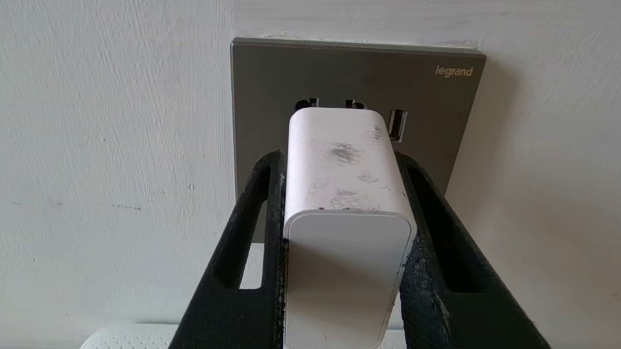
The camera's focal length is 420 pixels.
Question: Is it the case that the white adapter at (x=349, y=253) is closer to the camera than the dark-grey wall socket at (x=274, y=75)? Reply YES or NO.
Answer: YES

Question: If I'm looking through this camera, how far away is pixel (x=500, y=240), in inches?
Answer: 7.5 inches

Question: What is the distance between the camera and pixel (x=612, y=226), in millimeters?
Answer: 189 millimeters

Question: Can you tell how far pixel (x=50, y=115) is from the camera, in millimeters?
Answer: 154 millimeters

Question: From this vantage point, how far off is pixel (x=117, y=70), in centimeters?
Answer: 14.5 centimeters

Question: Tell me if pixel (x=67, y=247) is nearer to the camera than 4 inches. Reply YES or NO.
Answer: NO

